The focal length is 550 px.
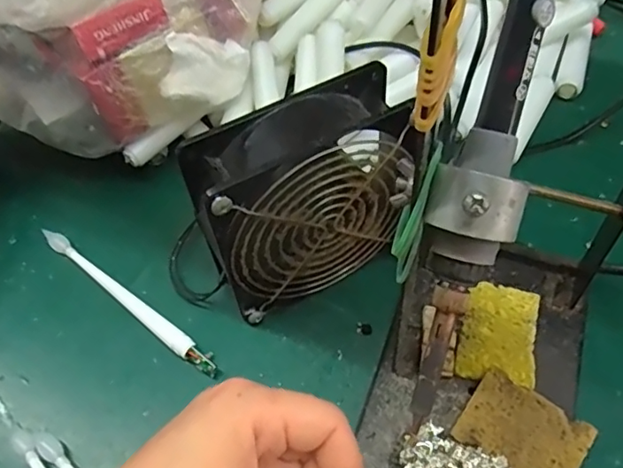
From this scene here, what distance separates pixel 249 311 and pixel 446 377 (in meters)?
0.117

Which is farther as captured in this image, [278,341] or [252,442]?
[278,341]

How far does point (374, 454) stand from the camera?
275mm

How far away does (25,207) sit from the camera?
39.8cm

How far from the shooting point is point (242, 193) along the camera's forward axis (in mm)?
245

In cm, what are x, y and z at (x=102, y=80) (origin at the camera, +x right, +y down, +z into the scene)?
(-12.4, -9.1, 32.6)

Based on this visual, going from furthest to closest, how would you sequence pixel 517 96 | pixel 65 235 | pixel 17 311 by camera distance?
pixel 65 235 > pixel 17 311 > pixel 517 96

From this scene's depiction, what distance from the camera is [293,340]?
1.066 ft

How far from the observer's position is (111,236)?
0.383 metres

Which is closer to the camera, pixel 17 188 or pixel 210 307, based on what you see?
pixel 210 307

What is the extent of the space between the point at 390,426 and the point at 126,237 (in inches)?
8.54

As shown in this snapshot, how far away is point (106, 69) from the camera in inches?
12.75

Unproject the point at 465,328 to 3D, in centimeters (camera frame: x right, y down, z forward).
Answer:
(8.5, 5.2, 30.3)

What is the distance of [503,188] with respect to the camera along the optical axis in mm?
172

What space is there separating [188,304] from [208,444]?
0.156 meters

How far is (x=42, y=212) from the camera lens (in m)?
0.394

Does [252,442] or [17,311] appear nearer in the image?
[252,442]

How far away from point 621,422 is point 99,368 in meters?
0.286

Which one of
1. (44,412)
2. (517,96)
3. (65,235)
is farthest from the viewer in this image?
(65,235)

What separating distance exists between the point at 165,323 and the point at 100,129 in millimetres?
130

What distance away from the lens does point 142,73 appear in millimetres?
332

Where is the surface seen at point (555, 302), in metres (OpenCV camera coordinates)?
(0.139, 0.039, 0.314)

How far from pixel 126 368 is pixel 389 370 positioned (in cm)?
15.2
